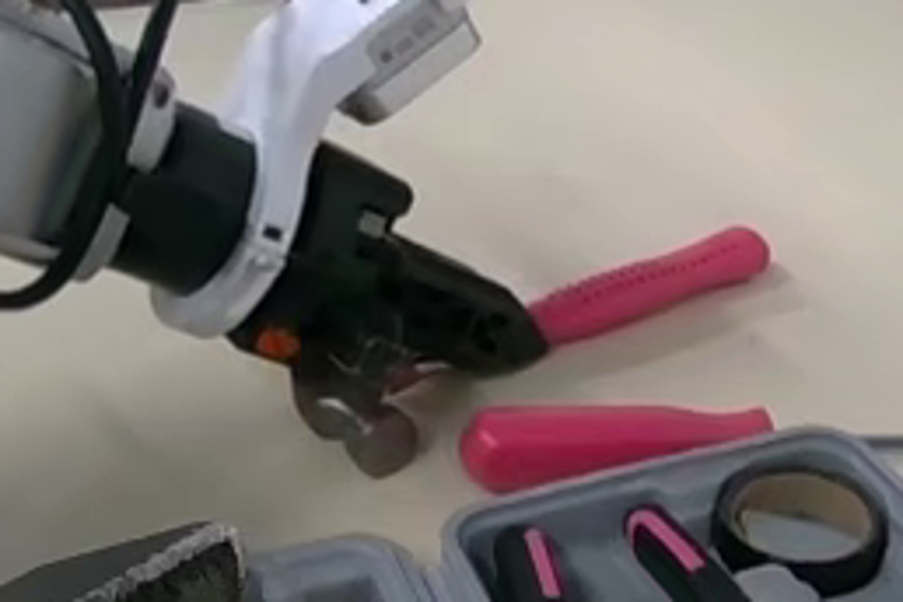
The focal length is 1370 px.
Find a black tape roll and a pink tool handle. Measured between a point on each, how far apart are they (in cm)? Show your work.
Black tape roll: pixel (827, 498), depth ≈ 35.1 cm
Pink tool handle: pixel (631, 292), depth ≈ 44.0 cm
Offset across the image ≈ 8.1 cm
Depth offset = 44.0 - 35.1 = 8.9 cm
Straight-line distance = √(offset across the image² + depth offset²) = √(8.1² + 8.9²) = 12.0 cm
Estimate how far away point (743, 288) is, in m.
0.47
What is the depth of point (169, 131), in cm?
34.3
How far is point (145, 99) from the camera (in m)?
0.33
